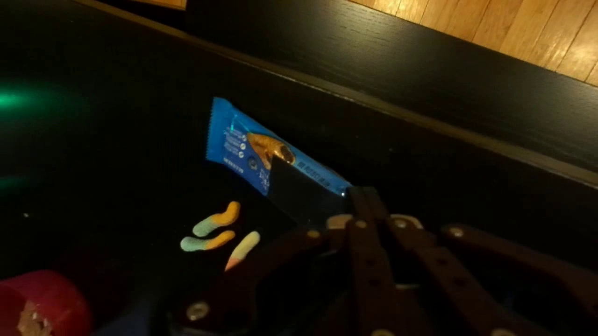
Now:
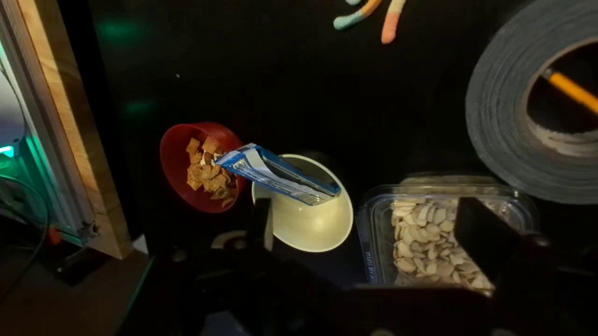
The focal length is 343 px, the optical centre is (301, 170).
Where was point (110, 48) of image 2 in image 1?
out of view
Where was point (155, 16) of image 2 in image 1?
[6, 154]
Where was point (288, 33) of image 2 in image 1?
[138, 228]
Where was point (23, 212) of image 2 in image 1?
out of view
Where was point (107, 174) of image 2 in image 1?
out of view
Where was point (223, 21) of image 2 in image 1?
[75, 190]
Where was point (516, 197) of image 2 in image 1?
out of view
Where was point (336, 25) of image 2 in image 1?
[183, 247]
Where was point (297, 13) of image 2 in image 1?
[148, 216]
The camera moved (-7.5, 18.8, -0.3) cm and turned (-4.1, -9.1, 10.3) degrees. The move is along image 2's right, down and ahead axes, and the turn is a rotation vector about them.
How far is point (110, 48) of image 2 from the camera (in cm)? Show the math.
Match in image 1: out of view, so can't triangulate
Depth: about 45.8 cm
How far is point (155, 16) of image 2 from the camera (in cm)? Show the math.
Match in image 1: (6, 154)
Lens distortion: small
Without the rotation = (6, 154) rotated by (4.1, 9.1, -10.3) degrees = (89, 175)
Disparity in y = 175 - 16 = 159 px
Pixels from centre = 175 - 170 = 5 px
Depth = (focal length * move down - pixels from centre * move ahead) / disparity = (343 * 18.8 - 5 * (-0.3)) / 159 = (6448.4 - (-1.5)) / 159 = 6449.9 / 159 = 40.6 cm
